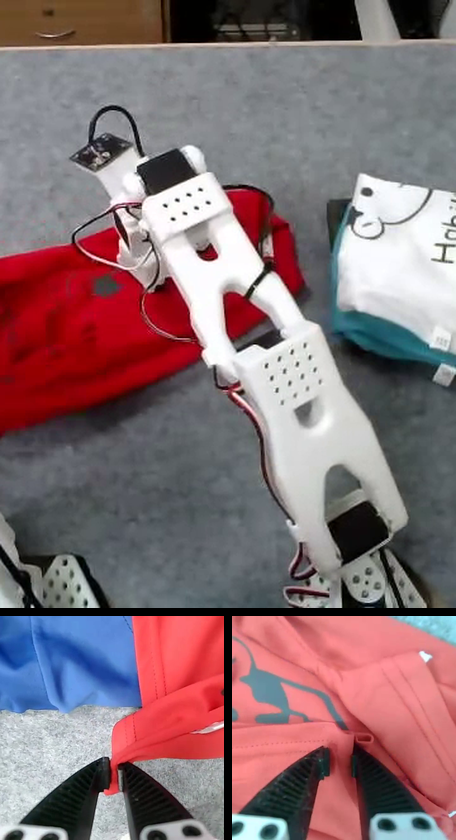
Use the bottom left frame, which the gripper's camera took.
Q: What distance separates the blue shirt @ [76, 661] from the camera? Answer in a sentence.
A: I'd say 5.5 in.
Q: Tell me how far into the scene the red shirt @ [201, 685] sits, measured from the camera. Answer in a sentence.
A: I'd say 5.2 in.
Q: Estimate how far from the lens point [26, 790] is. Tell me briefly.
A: 7.7 in.
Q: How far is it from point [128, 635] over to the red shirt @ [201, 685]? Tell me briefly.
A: Looks like 2.2 in.
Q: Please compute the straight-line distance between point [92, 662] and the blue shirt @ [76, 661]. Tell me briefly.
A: ~0.4 in
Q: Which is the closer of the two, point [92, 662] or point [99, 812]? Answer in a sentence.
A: It's point [92, 662].
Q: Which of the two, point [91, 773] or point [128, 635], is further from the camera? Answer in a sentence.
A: It would be point [128, 635].
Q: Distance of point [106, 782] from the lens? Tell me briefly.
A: Roughly 4.9 in from the viewpoint.
